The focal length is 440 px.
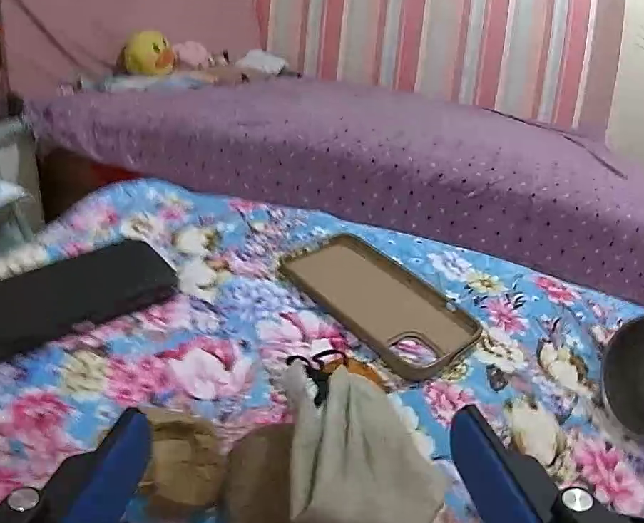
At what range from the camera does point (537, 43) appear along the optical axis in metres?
2.25

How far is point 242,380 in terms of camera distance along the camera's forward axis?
233 millimetres

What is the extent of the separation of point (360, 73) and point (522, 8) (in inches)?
45.73

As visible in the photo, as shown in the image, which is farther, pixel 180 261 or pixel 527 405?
pixel 180 261

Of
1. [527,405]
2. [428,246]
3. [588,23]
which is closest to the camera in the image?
[527,405]

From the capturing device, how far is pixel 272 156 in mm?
965

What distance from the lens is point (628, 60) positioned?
1616 millimetres

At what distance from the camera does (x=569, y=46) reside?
217.5 centimetres

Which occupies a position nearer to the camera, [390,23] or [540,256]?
[540,256]

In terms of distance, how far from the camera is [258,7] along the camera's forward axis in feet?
8.85

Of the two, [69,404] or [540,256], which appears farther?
[540,256]

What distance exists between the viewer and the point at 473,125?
1.39m

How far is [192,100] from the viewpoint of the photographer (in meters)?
1.27

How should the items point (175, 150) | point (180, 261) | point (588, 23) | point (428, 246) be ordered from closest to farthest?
point (180, 261)
point (428, 246)
point (175, 150)
point (588, 23)

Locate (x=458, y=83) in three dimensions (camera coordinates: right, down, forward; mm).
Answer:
(866, -1133, 2529)

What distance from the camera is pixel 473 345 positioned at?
275 millimetres

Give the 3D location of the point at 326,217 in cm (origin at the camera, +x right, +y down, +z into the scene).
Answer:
(0.5, -4.2, 41.8)

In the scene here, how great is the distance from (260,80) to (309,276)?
2008 mm

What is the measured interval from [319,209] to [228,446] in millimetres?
815

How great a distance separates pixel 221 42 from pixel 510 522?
2735mm

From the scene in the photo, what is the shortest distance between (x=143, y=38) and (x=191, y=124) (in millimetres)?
959

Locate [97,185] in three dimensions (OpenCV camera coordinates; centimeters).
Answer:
(-66.2, -23.5, 117.2)

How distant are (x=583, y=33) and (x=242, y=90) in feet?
6.97
